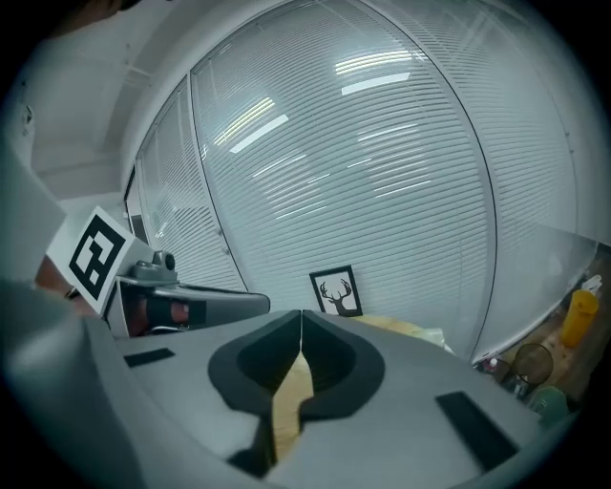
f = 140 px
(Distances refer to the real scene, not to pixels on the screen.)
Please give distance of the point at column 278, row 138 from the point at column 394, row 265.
0.613 m

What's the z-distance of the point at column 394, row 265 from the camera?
0.448 m

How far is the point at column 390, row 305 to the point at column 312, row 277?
0.326 m

